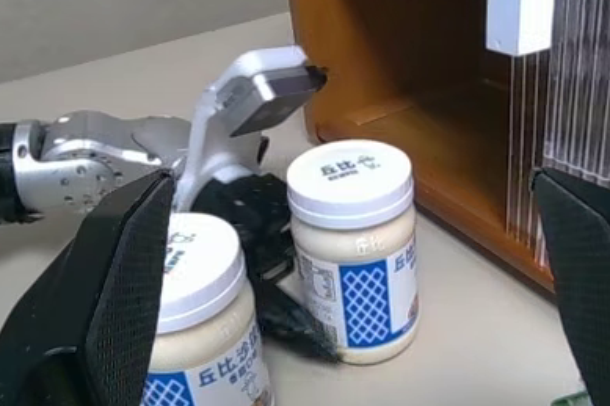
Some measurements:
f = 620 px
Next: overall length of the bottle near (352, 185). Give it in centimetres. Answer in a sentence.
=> The longest side of the bottle near (352, 185) is approximately 10.2 cm.
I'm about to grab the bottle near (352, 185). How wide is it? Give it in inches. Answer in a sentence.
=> A gripper closing on the bottle near (352, 185) needs an opening of about 2.0 in.
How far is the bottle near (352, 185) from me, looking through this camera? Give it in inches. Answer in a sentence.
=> The camera is separated from the bottle near (352, 185) by 10.2 in.
